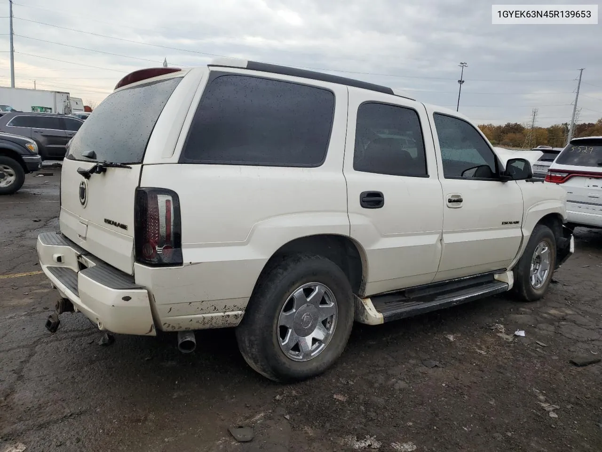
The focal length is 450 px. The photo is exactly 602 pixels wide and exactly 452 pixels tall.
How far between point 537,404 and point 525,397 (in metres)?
0.09

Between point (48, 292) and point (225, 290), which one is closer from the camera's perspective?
point (225, 290)

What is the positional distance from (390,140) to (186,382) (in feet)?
7.27

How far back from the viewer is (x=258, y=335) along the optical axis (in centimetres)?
263

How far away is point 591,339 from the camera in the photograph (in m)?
3.95

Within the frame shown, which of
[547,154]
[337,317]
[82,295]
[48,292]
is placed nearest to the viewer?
[82,295]

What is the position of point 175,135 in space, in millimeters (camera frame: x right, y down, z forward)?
(-670, -480, 2383)

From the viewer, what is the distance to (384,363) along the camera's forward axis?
329 cm

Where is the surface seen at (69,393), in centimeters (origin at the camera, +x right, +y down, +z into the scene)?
(-140, 101, 271)

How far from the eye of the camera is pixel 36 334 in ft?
11.4

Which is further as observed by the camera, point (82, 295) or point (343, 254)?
point (343, 254)

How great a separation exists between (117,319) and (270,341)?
87 cm

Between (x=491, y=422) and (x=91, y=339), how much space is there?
9.35ft

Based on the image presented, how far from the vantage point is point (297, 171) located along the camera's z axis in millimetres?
2727

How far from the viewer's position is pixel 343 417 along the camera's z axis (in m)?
2.61

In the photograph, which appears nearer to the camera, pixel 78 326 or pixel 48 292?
pixel 78 326

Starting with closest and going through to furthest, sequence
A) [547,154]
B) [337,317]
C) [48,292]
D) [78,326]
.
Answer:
[337,317] → [78,326] → [48,292] → [547,154]

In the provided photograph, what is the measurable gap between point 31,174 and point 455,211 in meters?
15.3

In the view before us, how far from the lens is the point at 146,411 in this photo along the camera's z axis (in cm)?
258

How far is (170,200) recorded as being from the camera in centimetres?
227

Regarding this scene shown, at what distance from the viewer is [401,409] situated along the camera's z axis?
2.72 m

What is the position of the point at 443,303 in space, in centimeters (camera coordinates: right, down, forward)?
(114, 62, 358)

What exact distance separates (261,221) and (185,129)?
643mm
